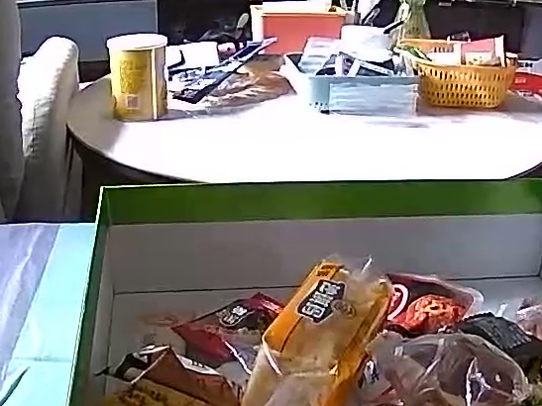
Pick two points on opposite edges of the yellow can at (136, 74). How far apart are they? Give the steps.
True size ≈ 12.5 cm
Edge pixels: (136, 35), (136, 121)
Size in pixels = 121 − 35 = 86 px
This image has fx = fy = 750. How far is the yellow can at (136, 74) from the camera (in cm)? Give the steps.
Distance = focal length × true size ÷ size in pixels = 750 × 12.5 ÷ 86 = 109.0 cm
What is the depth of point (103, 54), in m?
2.42
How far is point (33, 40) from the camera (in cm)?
240.3
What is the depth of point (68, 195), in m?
0.98
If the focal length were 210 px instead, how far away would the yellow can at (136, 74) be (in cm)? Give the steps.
Distance = focal length × true size ÷ size in pixels = 210 × 12.5 ÷ 86 = 30.5 cm
